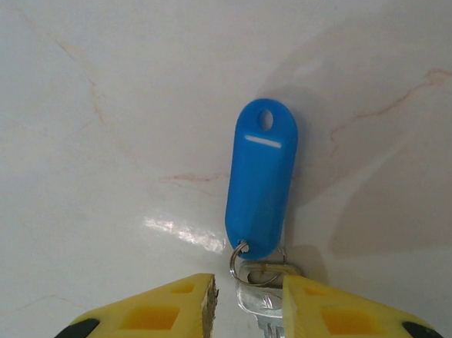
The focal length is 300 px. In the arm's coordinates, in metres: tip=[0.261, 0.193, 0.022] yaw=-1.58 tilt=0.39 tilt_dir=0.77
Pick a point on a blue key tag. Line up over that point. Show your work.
Blue key tag: pixel (262, 181)
Going straight down, the gripper lands at: (255, 276)
Error right in the picture: about 0.004 m
Error up in the picture: about 0.034 m
Picture right, in the arm's axes = (cos(yaw), sin(yaw)) = (cos(-1.58), sin(-1.58)) = (-0.009, -1.000)
Picture up, in the arm's axes = (-sin(yaw), cos(yaw)) = (1.000, -0.009)
Move = error right * picture right + error up * picture up = 0.004 * (-0.009, -1.000) + 0.034 * (1.000, -0.009) = (0.034, -0.004) m
Target = tip + move = (0.261, 0.193) + (0.034, -0.004) = (0.295, 0.189) m
Distance to move = sqrt(0.034^2 + (-0.004)^2) = 0.034 m
Already lined up (within 0.02 m)? 0.034 >= 0.02, so no
